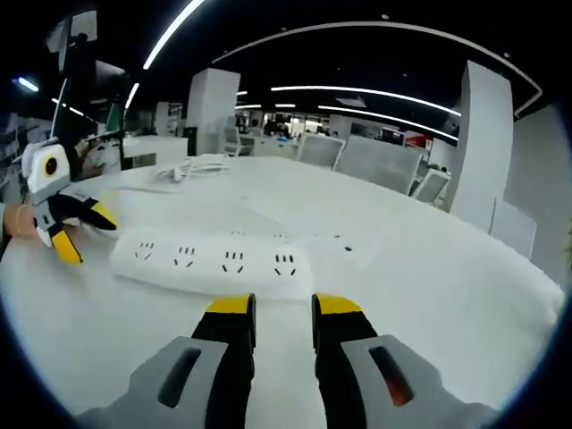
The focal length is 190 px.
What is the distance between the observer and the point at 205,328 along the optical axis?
0.068 m

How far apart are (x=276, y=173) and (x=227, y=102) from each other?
15.058 feet

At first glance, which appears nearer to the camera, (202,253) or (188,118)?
(202,253)

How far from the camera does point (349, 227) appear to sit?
0.319 metres

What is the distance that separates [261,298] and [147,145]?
7.170ft

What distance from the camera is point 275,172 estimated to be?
653mm

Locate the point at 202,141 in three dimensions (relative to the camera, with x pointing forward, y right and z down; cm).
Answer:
(400.2, -197.1, -173.2)

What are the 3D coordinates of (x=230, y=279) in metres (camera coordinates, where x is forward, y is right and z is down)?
(0.149, -0.046, 0.055)

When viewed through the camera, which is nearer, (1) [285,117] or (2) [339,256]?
(2) [339,256]

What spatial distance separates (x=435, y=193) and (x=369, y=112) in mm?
3666

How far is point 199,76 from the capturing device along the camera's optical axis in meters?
3.590

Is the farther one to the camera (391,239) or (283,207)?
(283,207)

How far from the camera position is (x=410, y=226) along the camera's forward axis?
0.368 metres

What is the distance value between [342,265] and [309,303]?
77mm

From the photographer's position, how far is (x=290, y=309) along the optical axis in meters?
0.150

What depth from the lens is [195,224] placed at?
25.2 centimetres

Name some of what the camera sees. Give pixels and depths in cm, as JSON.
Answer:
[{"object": "white table", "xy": [429, 295], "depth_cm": 17.3}, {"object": "power strip", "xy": [209, 260], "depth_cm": 15.0}]

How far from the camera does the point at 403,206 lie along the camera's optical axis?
51.0cm
